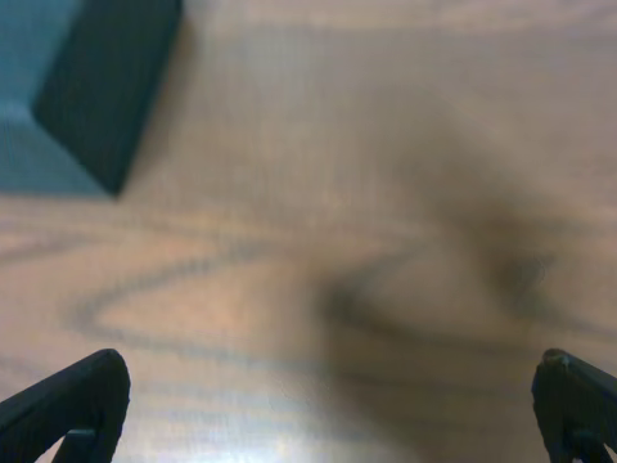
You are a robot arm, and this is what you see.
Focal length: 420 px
So how much further back is pixel column 142, row 67 than pixel column 205, row 436, then? -> Pixel column 142, row 67 is 3.0 inches farther back.
Estimate the real-world distance between pixel column 149, row 391 and pixel column 501, row 419. -> roughly 6.8 inches
I want to know how far pixel column 89, row 26 is from pixel column 274, row 306. -> Close to 7.1 inches.
